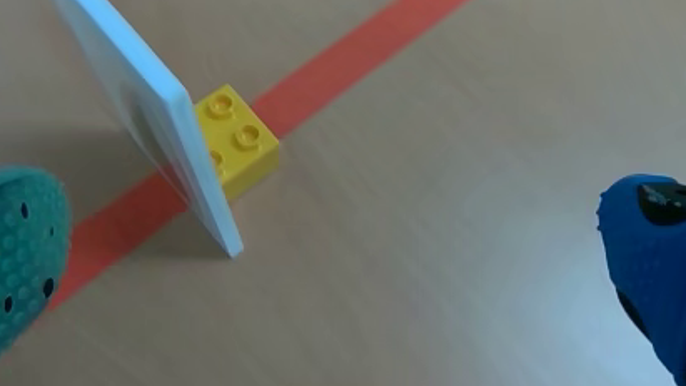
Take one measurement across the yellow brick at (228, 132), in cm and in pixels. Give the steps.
Real size ≈ 3.6 cm
Edge pixels: (206, 99), (259, 179)
Apparent size = sqrt((259 - 206)^2 + (179 - 99)^2) = 96 px
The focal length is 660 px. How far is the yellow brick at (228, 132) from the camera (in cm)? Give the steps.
Depth = focal length * real size / apparent size = 660 * 3.6 / 96 = 24.8 cm
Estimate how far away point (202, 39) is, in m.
0.274
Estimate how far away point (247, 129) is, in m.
0.244
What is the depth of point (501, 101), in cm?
27.7
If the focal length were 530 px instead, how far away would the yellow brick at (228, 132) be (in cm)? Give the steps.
Depth = focal length * real size / apparent size = 530 * 3.6 / 96 = 19.9 cm
